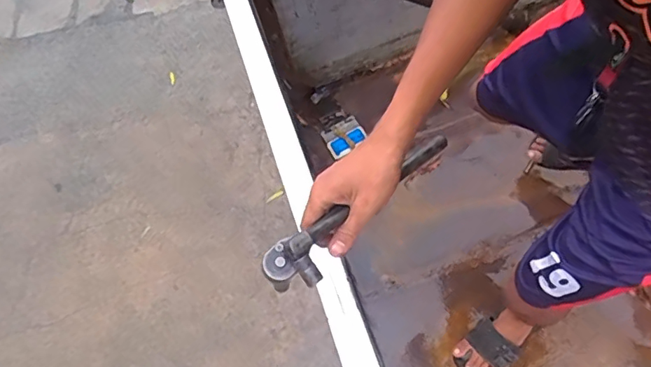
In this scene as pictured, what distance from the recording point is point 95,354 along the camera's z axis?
2583 millimetres

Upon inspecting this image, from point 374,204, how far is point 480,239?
0.981m

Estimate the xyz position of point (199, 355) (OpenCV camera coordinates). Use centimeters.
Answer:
(-61.1, 83.5, 247.0)

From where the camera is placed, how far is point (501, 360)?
118.3 centimetres

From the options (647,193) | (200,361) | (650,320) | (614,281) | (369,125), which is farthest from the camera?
(200,361)

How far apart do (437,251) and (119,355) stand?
1916 millimetres

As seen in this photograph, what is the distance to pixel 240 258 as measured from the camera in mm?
2711

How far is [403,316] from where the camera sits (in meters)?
1.308

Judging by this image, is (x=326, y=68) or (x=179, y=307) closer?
(x=326, y=68)

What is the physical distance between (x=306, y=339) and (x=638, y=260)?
2.021 m

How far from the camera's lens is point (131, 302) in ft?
8.823

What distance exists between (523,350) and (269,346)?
1.498 metres

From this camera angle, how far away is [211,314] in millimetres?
2572

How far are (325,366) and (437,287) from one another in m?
1.231

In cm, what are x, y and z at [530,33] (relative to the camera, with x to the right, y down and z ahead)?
(29.7, -21.7, 73.7)

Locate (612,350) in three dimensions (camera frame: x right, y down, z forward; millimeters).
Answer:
(671, 391, 1188)

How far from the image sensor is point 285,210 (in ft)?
9.200

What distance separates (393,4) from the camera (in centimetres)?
144.2

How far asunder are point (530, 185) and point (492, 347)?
469 mm

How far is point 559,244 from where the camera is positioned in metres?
0.693

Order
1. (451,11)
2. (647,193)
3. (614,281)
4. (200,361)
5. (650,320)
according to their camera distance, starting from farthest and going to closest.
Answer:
1. (200,361)
2. (650,320)
3. (614,281)
4. (647,193)
5. (451,11)

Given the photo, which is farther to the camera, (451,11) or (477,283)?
(477,283)

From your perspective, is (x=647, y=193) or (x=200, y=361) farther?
(x=200, y=361)
